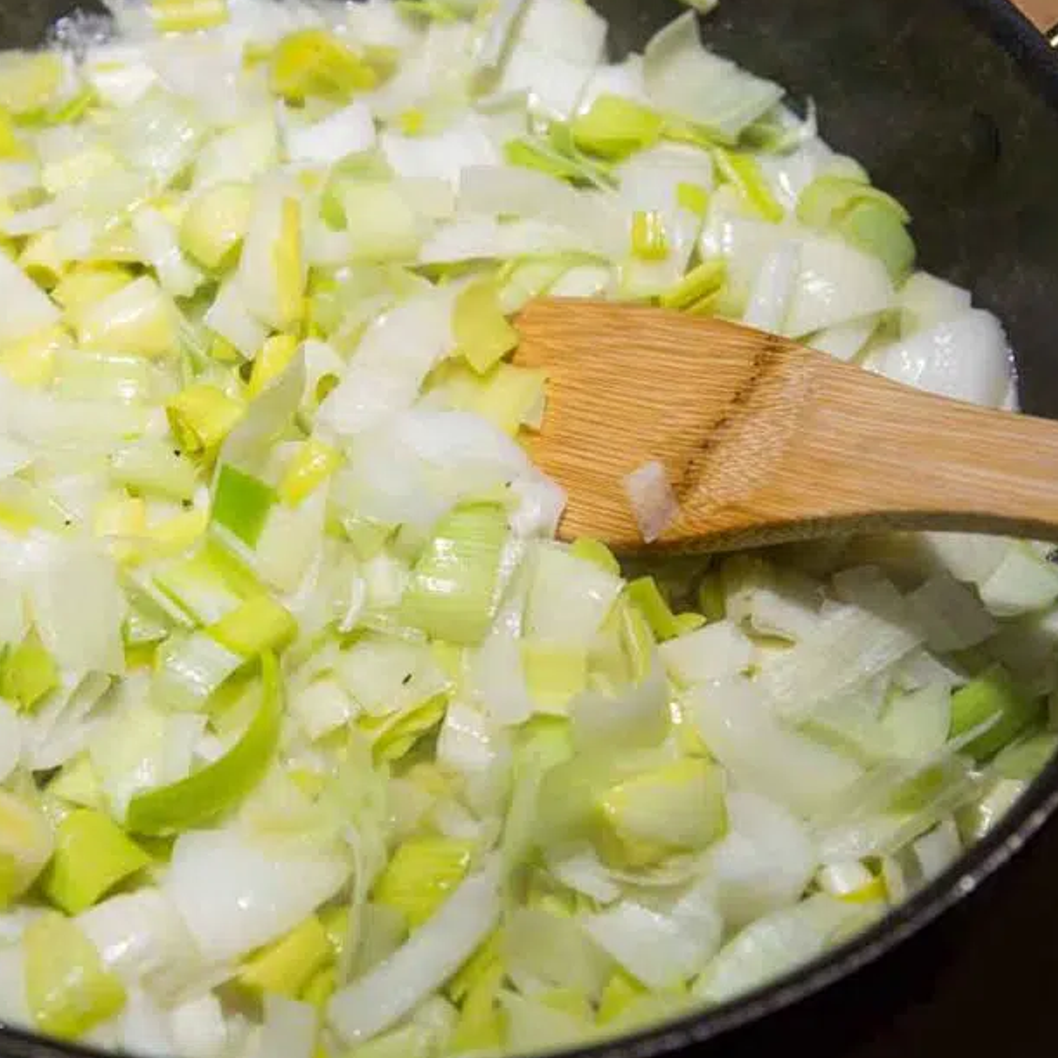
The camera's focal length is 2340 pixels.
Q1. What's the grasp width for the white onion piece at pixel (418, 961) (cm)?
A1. 1.0cm

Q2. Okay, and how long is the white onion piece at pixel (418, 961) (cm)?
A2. 3.7cm

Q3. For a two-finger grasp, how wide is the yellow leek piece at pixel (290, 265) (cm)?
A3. 0.7cm

